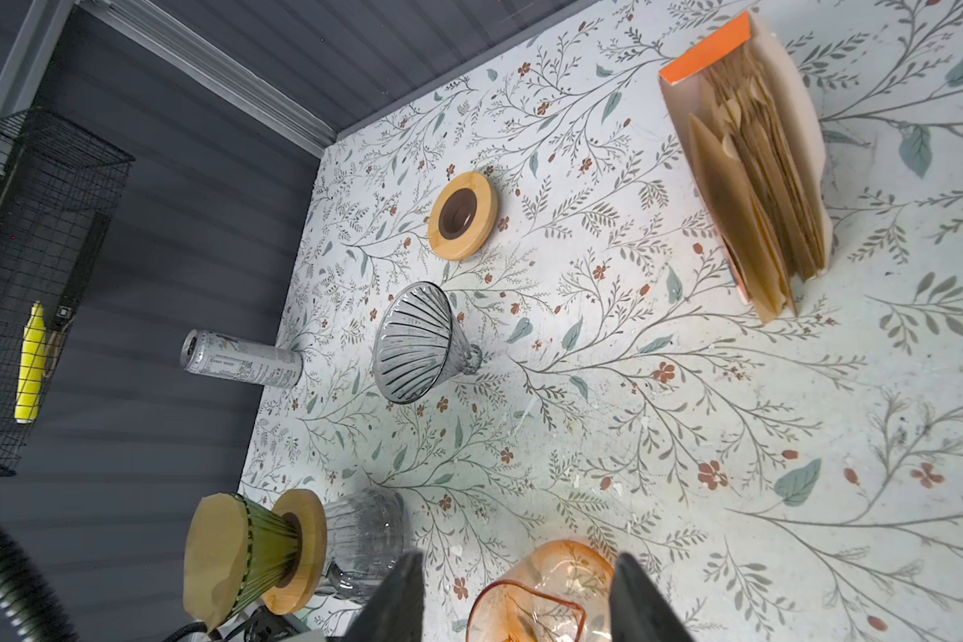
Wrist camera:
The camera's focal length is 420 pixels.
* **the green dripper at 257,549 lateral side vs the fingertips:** left
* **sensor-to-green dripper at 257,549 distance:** 0.337 m
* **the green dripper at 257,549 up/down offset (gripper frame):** 0.207 m down
